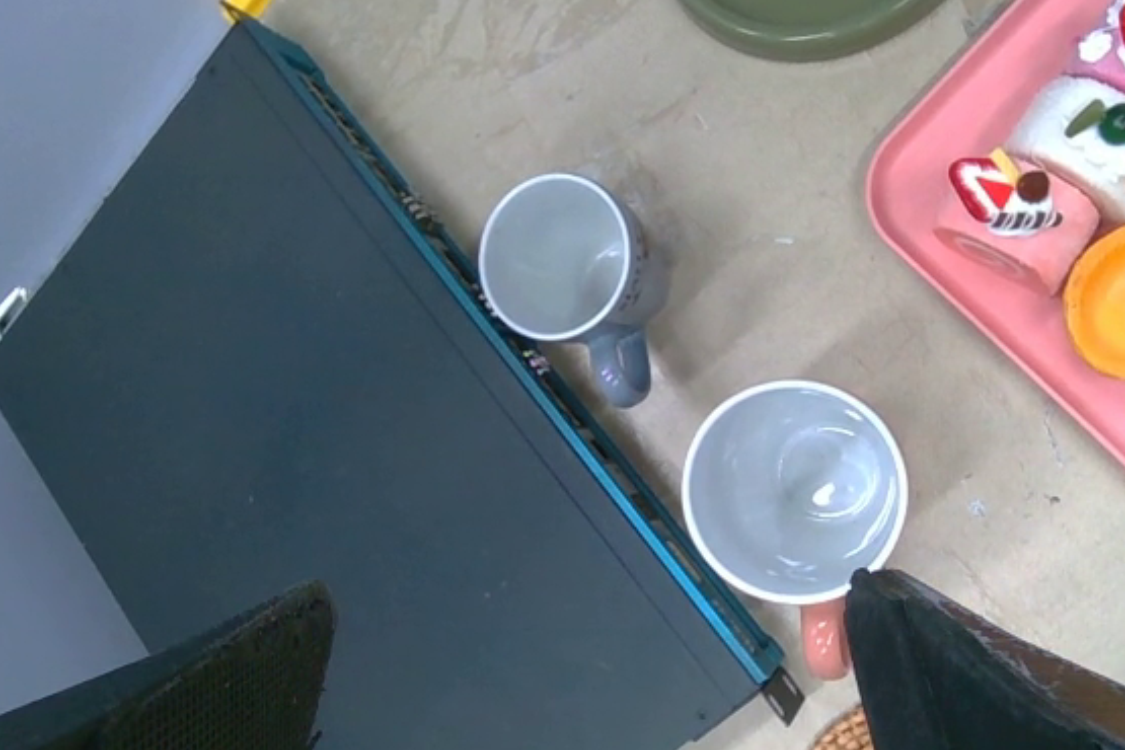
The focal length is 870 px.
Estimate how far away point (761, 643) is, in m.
0.409
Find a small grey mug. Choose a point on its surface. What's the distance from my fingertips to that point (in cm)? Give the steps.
Where the fingertips would meet: pixel (603, 590), depth ≈ 14.8 cm
Small grey mug: pixel (564, 256), depth ≈ 36.8 cm
Forward = object depth - fingertip depth = 36.8 - 14.8 = 22.0 cm
Right of the fingertips ≈ -2.8 cm
Down from the fingertips ≈ -10.3 cm
Distance = √(forward² + right² + down²) = √(22.0² + (-2.8)² + (-10.3)²) = 24.5 cm
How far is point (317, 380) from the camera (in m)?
0.455
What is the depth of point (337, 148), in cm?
44.8
